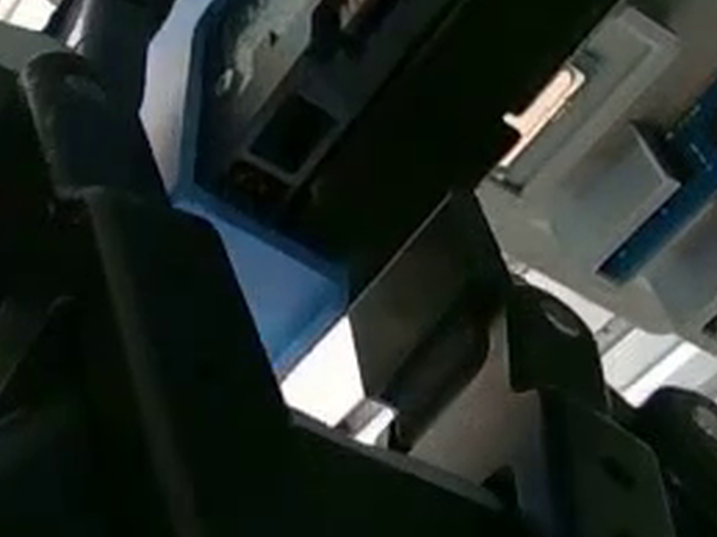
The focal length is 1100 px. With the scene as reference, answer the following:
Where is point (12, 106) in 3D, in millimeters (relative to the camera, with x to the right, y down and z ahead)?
(-34, -16, 103)

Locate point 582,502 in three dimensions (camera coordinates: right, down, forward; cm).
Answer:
(1.8, 1.9, 9.4)

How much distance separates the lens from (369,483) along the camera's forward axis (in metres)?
0.091

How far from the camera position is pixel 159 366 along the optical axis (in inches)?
3.07

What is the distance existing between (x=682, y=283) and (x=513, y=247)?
0.044 m

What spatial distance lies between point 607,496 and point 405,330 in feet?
0.127

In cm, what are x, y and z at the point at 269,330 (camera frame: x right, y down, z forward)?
(-0.9, 0.6, 11.5)

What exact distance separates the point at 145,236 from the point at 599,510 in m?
0.043

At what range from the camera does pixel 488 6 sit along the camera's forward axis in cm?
10.3

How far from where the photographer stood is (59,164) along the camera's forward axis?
0.096m

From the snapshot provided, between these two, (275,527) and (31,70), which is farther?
(31,70)

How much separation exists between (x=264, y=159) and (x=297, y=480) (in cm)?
4.1

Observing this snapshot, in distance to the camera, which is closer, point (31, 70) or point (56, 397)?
point (56, 397)

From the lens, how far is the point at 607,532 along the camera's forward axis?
0.303 ft

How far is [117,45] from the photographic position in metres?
0.128

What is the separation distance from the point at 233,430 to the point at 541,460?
0.105 ft

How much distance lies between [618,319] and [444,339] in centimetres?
22.1

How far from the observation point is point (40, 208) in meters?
0.102

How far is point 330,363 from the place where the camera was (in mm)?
338

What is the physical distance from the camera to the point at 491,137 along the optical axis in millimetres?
110
